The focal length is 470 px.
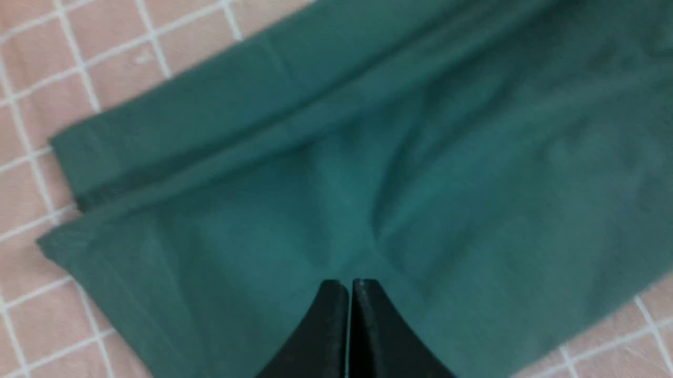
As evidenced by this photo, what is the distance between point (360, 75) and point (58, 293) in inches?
8.52

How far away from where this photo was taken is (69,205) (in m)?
0.28

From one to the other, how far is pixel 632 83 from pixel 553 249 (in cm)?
10.0

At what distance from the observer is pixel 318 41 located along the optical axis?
0.27 metres

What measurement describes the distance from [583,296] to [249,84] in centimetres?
21.8

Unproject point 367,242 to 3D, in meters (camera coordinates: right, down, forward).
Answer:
(0.016, 0.027, 0.264)

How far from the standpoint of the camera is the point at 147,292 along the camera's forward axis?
0.897ft

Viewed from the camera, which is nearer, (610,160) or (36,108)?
(610,160)

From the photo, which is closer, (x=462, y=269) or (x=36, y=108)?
(x=462, y=269)

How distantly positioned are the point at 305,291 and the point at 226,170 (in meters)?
0.08

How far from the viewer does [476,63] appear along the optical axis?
0.859 feet

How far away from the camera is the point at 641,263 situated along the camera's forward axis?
252mm

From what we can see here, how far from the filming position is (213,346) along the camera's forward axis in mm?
268

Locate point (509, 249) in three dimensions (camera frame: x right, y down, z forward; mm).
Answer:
(92, 30, 258)

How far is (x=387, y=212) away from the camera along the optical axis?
0.26 metres

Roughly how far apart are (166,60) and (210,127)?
51mm

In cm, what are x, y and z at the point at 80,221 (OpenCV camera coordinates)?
(-15.1, 1.6, 28.0)

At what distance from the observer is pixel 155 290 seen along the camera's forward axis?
0.896 feet

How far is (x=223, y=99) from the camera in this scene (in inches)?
10.88

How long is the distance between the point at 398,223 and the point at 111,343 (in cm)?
17.8
